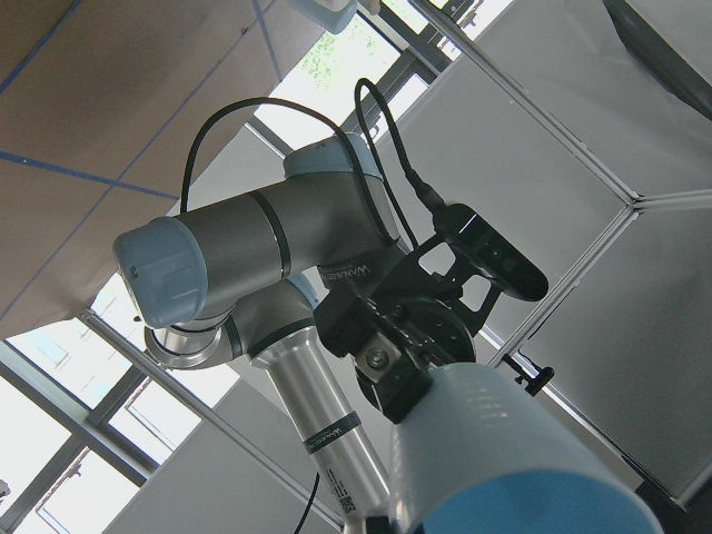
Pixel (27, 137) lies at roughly 62.1 cm from the camera.
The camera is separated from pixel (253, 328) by 62.2 cm.
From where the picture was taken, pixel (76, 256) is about 102.5 cm away.
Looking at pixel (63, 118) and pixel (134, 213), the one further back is pixel (134, 213).
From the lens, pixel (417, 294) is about 35.6 cm away.
